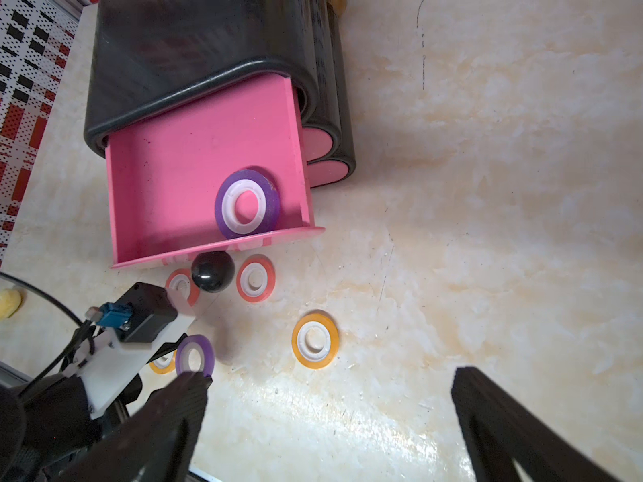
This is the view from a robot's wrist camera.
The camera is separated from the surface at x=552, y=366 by 23.6 centimeters.
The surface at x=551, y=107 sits 27.2 centimeters from the camera.
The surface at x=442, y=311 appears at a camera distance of 27.4 centimeters.
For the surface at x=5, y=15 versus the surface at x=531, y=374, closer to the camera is the surface at x=531, y=374.
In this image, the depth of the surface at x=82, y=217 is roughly 49.4 centimeters.
